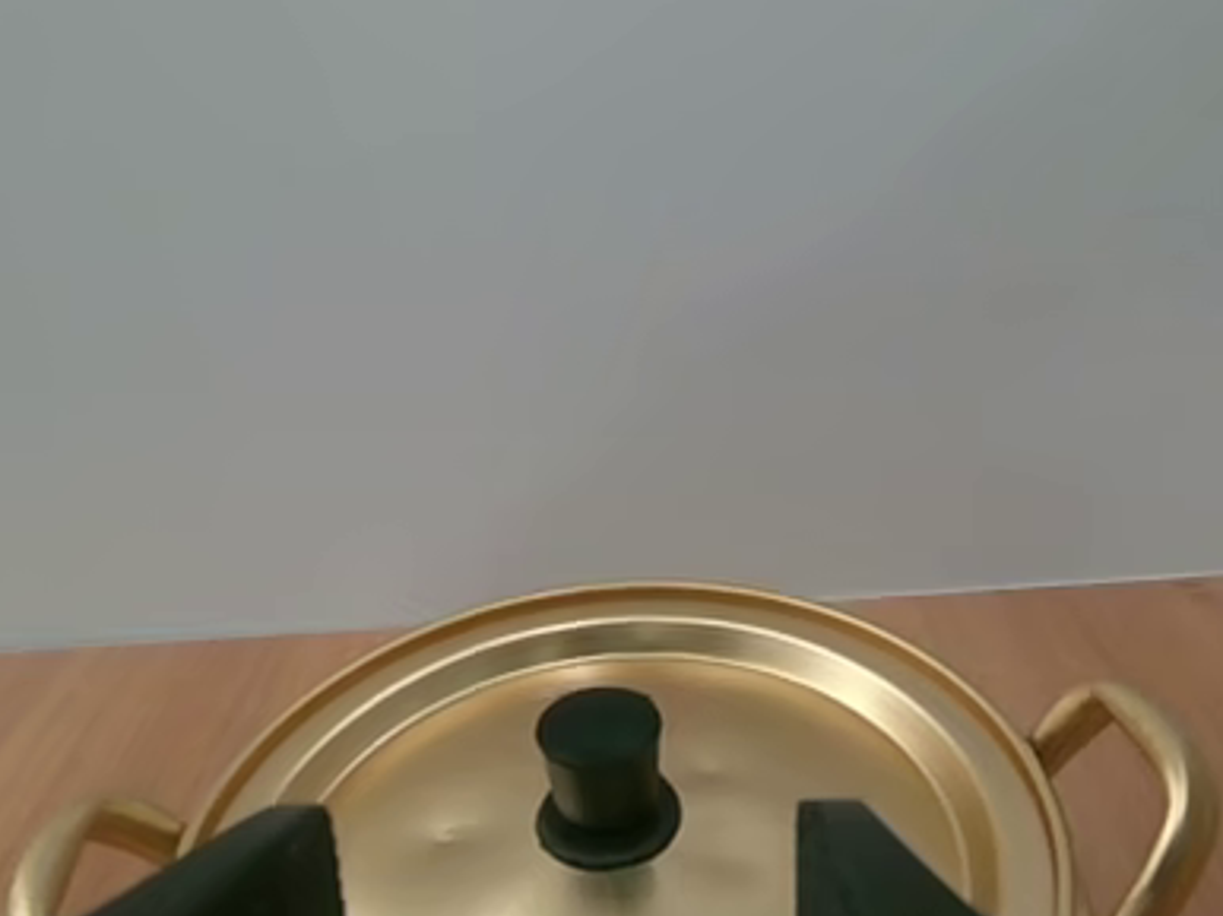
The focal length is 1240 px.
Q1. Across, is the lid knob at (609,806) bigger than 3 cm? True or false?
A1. false

